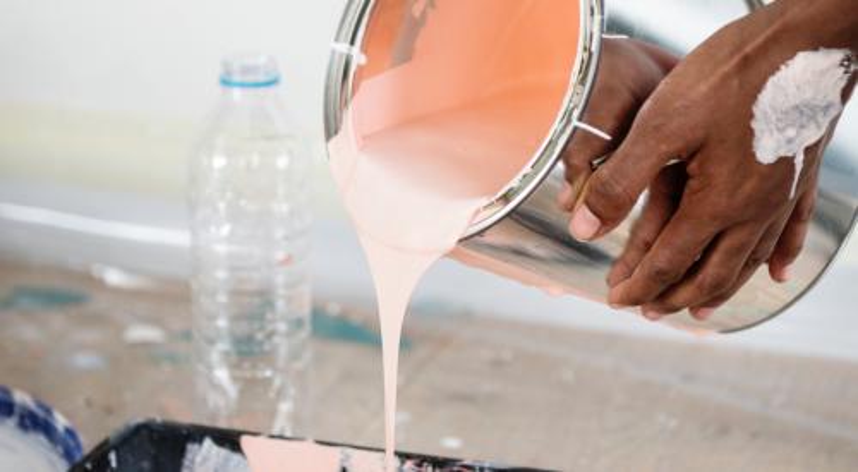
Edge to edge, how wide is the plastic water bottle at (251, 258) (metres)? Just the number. 0.07
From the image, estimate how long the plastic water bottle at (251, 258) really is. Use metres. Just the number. 0.21
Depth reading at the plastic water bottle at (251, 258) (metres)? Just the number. 1.23
